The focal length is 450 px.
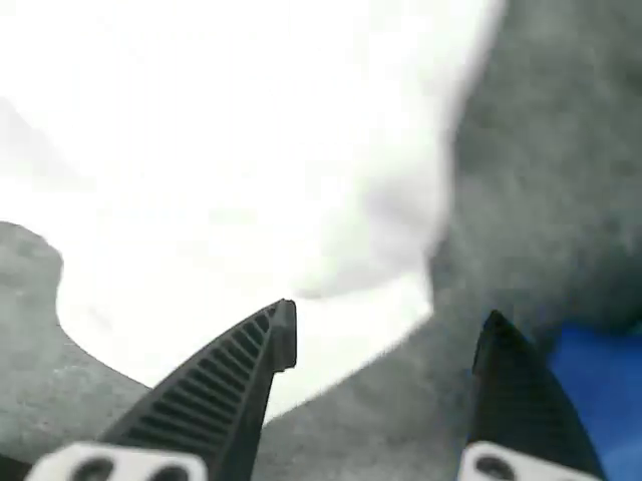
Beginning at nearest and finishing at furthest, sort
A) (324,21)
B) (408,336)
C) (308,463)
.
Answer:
(324,21)
(408,336)
(308,463)

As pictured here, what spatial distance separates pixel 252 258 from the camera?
0.578ft

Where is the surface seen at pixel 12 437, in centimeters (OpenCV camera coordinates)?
(-16.8, 10.4, 23.8)

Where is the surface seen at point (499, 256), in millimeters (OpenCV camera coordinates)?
(63, 6, 171)

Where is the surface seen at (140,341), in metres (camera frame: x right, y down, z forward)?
(-0.083, 0.044, 0.199)

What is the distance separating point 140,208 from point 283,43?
7.9cm

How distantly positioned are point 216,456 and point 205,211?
0.339ft

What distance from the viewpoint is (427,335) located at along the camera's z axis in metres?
0.191

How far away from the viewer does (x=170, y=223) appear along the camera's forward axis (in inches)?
6.69

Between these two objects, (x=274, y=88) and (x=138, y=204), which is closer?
(x=274, y=88)

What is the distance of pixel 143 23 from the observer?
13.6cm

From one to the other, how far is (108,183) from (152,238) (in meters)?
0.025

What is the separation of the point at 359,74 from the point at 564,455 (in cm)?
11.3

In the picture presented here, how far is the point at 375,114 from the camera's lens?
0.147 m

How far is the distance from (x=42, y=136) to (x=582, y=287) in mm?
204

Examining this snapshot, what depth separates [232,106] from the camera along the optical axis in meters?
0.147

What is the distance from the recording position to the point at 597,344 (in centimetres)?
17.3

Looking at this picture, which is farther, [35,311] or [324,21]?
[35,311]

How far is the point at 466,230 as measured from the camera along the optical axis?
0.166 meters

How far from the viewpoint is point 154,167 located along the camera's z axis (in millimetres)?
159

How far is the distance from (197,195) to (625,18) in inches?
5.75

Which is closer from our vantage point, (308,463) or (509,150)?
(509,150)

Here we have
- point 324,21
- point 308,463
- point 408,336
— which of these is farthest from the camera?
point 308,463
